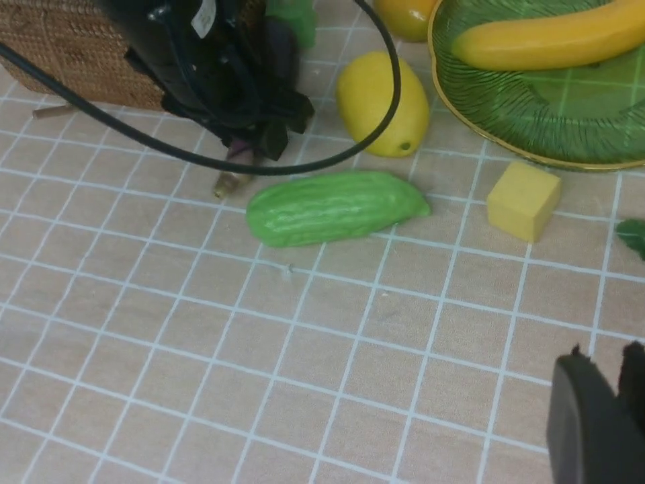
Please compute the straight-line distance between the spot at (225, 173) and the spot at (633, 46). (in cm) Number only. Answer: 31.8
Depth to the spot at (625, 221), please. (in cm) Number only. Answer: 38.4
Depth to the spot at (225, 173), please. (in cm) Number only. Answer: 48.3
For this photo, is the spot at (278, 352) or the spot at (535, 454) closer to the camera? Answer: spot at (535, 454)
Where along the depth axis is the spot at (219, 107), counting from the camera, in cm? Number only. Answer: 40.2
